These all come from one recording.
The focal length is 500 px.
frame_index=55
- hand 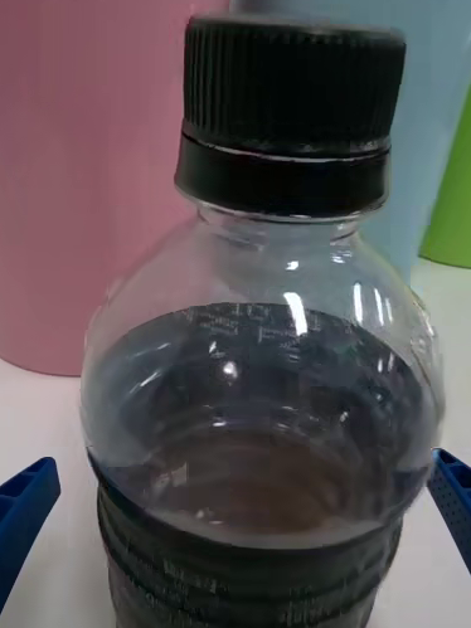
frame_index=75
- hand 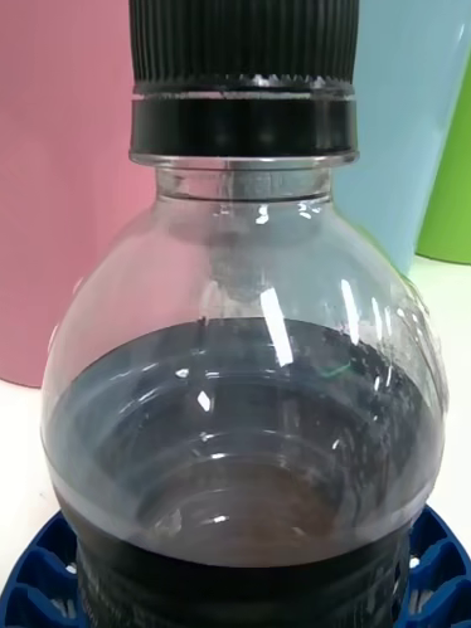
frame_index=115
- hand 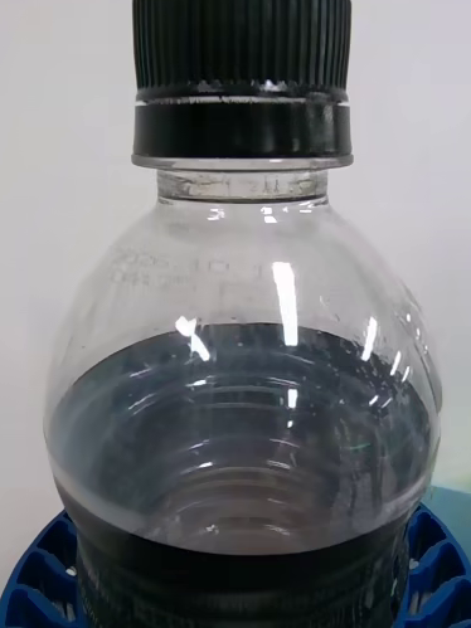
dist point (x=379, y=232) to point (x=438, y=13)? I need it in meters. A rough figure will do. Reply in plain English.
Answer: Close to 0.16 meters.
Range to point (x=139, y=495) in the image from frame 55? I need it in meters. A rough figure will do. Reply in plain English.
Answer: Roughly 0.08 meters.
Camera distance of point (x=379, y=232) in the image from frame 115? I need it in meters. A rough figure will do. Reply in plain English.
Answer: Around 0.37 meters.
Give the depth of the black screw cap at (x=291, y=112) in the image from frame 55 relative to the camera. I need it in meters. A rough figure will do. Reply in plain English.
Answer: The black screw cap at (x=291, y=112) in the image from frame 55 sits about 0.08 meters away.
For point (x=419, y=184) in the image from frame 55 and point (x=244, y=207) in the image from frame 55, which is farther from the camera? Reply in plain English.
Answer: That would be point (x=419, y=184) in the image from frame 55.
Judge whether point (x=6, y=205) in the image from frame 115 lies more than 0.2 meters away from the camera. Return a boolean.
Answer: true
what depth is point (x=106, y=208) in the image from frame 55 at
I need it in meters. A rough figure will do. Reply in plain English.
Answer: 0.24 meters, roughly.
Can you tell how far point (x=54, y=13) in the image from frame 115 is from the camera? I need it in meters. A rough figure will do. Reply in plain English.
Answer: It's roughly 0.29 meters from the lens.
